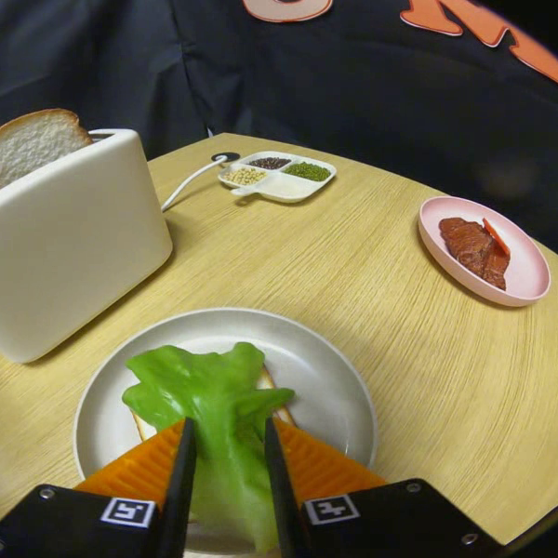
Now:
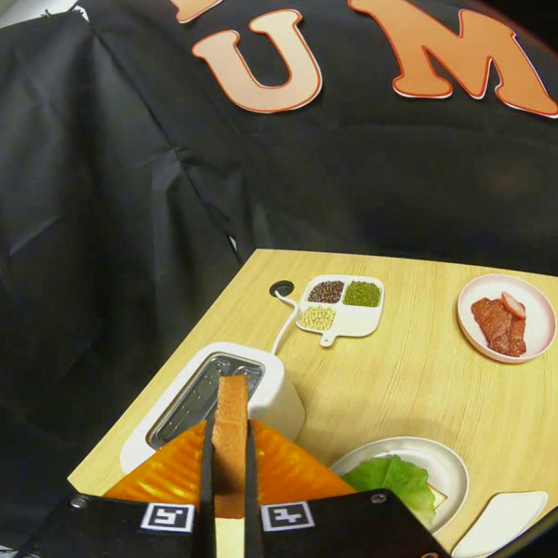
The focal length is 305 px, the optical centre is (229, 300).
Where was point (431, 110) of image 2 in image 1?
[438, 42]
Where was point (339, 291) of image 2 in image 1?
[283, 164]
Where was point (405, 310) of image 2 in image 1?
[353, 199]
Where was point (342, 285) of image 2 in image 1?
[290, 161]
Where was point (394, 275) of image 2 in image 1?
[356, 173]
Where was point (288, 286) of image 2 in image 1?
[233, 156]
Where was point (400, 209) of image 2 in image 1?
[388, 126]
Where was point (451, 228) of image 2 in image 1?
[440, 157]
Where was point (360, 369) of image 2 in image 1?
[266, 232]
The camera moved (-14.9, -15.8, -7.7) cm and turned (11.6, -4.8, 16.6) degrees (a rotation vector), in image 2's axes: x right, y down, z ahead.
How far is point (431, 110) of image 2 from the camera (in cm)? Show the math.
Same point in image 1: (438, 42)
Lens distortion: too large to triangulate
Depth ≈ 36.3 cm
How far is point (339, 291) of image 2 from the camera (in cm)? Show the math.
Same point in image 1: (283, 164)
Lens distortion: too large to triangulate
Depth ≈ 56.4 cm
